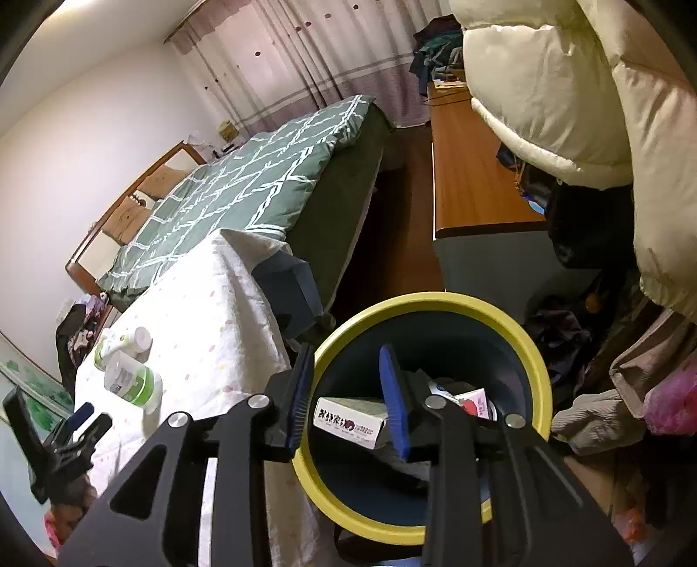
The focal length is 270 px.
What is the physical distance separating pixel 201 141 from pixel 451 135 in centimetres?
304.4

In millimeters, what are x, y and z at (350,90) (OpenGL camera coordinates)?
(55, 1957, -2166)

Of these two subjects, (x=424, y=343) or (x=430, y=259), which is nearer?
(x=424, y=343)

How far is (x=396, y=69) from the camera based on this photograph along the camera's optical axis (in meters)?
1.884

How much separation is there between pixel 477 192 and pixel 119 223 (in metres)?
2.578

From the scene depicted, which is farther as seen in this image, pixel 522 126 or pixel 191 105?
pixel 191 105

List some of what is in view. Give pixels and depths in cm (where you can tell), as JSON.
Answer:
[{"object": "white box", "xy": [349, 421], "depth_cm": 21.9}, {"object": "cream puffer jacket", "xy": [566, 87]}, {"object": "yellow-rimmed bin", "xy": [532, 349], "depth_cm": 17.8}, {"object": "wooden desk", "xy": [471, 175], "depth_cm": 55.8}]

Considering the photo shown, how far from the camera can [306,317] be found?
0.638 m

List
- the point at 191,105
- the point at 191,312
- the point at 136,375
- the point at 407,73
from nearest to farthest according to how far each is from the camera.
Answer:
the point at 136,375
the point at 191,312
the point at 407,73
the point at 191,105

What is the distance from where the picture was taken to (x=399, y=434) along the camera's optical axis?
7.2 centimetres

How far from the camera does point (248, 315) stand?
13.22 inches

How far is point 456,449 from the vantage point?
56 mm

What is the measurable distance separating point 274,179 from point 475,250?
0.816m

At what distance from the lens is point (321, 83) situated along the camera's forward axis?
2.179 metres

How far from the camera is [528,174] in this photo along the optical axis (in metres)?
0.392

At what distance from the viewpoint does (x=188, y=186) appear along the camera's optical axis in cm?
201.7

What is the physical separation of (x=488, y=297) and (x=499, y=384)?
388 mm

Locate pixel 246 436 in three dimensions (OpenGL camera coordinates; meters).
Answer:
(-0.027, -0.042, -0.062)
